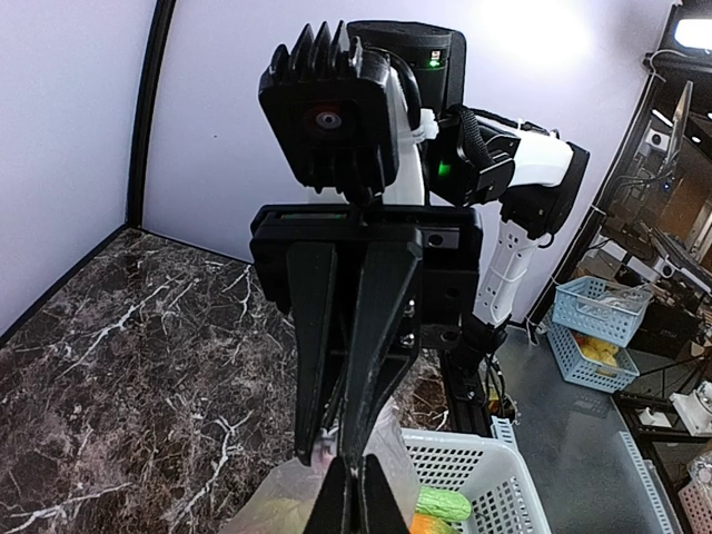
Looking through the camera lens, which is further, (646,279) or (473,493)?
(646,279)

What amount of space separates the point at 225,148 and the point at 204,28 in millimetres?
260

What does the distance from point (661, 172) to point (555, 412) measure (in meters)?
0.584

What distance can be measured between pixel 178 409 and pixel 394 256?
0.435 m

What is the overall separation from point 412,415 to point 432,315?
0.449m

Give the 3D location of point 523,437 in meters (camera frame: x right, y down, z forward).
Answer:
(0.314, 0.301, 0.583)

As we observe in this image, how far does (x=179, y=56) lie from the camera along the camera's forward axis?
2.125 ft

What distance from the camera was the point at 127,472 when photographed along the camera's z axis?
34.7cm

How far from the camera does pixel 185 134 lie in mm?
727

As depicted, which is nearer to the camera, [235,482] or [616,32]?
[235,482]

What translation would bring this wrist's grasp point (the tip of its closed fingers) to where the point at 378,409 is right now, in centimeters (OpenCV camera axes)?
(1.0, 0.1, 4.9)

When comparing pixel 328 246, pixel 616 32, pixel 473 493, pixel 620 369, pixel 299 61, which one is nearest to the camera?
pixel 299 61

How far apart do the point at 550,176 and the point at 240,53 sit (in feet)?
1.966

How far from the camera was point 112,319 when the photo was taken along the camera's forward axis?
0.529m

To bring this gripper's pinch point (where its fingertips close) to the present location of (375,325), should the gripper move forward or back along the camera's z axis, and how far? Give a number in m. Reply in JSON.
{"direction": "forward", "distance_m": 0.035}

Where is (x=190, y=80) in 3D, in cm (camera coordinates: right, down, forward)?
(-31.9, -38.4, 67.2)

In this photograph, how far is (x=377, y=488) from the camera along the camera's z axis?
7.3 centimetres

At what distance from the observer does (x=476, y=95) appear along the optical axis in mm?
652

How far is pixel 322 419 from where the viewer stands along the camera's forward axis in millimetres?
125

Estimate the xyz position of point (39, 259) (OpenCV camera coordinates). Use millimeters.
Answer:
(-517, -15, 498)

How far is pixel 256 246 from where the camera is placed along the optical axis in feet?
0.519

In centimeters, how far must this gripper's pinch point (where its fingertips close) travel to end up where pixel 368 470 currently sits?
1.4

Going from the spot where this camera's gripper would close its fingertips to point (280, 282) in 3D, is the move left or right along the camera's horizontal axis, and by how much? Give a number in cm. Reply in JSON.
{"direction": "left", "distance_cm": 3.2}

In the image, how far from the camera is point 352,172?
0.119 meters

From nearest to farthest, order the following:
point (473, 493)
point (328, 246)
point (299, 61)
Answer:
point (299, 61)
point (328, 246)
point (473, 493)

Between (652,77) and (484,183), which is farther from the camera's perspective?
(652,77)

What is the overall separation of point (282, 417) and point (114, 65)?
66.7cm
